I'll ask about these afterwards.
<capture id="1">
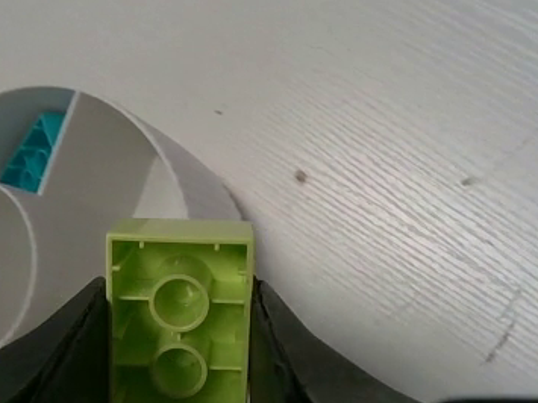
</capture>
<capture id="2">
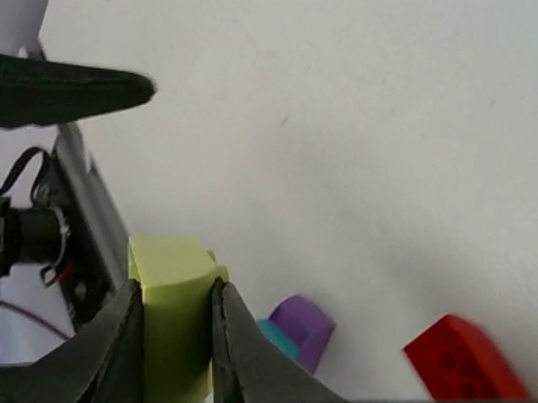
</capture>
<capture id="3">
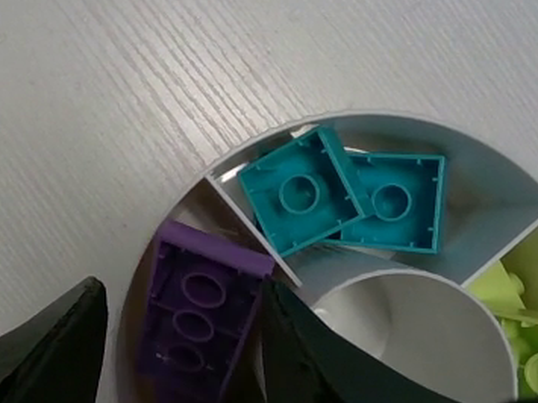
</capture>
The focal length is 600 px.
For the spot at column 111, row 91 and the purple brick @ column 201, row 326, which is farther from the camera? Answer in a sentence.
That's the spot at column 111, row 91.
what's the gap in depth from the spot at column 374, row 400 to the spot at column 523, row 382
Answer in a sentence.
My estimate is 4.3 inches.
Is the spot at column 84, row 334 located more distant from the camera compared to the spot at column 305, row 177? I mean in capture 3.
no
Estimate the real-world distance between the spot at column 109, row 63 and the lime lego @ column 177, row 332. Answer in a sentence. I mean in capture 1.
My estimate is 9.4 inches.
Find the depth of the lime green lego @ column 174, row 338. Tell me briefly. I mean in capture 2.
Around 4.0 inches.
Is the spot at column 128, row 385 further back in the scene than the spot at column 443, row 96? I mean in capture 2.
no
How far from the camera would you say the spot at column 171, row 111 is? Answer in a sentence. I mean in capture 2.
It's about 19.4 inches away.
